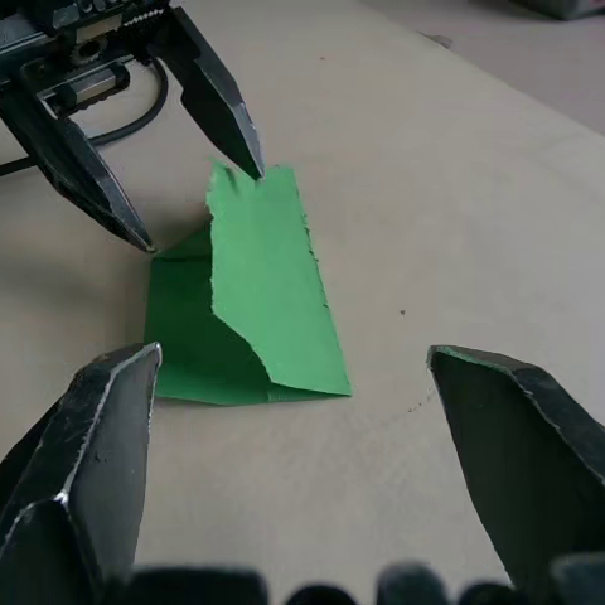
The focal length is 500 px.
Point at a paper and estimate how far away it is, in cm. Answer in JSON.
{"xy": [238, 318], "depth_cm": 16.7}
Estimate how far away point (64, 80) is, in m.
0.185
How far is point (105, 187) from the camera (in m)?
0.176
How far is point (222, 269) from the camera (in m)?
0.171
